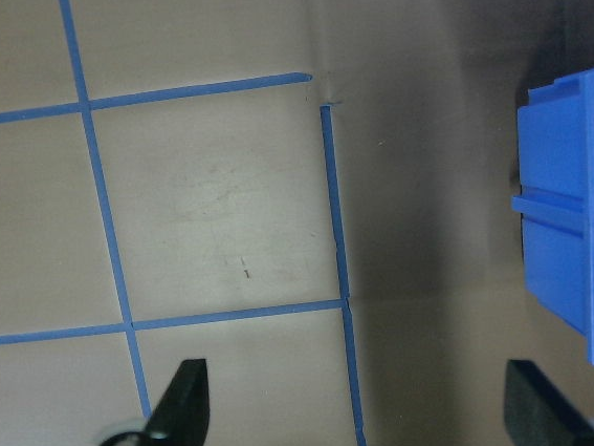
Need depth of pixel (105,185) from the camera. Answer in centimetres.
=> 50.9
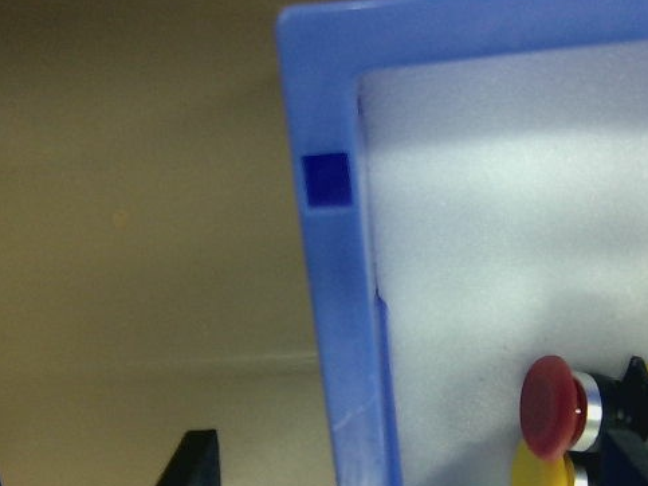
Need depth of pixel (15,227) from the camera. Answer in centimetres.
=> 26.6
